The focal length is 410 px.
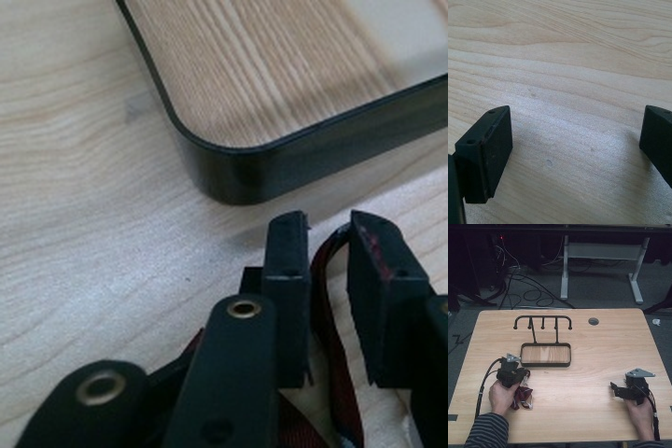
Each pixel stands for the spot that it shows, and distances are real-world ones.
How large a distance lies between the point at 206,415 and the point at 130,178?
9.3cm

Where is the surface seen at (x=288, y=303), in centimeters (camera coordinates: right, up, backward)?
(1.2, -1.4, -7.3)

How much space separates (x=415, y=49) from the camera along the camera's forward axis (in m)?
0.14

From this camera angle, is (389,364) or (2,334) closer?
(389,364)

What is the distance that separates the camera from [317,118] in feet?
0.42

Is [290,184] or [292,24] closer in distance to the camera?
[290,184]

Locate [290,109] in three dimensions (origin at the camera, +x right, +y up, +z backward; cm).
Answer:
(2.1, 3.7, -12.8)

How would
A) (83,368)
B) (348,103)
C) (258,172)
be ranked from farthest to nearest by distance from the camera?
(348,103)
(258,172)
(83,368)

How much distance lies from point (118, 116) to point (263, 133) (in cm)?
5.0

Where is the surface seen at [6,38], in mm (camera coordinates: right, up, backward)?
(-76, 66, -157)

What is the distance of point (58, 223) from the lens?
5.00 inches

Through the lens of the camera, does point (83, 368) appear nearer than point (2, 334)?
Yes

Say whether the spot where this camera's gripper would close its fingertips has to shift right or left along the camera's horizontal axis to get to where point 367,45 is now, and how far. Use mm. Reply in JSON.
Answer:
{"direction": "right", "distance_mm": 23}

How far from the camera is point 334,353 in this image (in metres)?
0.09

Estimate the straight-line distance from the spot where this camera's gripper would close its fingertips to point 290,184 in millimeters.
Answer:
23

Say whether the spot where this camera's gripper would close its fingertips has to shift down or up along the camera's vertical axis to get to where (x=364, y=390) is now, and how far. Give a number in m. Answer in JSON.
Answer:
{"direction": "down", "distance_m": 0.035}

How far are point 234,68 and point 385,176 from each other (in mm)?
62

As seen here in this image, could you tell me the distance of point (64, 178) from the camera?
13.3 cm

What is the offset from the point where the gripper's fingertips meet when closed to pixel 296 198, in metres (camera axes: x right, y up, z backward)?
(-0.005, 0.015, -0.014)

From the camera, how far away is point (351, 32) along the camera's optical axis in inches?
5.51

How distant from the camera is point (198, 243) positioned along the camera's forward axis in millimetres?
121

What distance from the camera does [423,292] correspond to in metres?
0.07

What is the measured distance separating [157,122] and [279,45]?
4.9 centimetres

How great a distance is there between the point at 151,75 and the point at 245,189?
38 millimetres

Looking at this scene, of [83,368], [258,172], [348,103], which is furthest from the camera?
[348,103]

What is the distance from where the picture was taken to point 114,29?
157mm

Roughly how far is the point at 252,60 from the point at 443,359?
4.41 inches
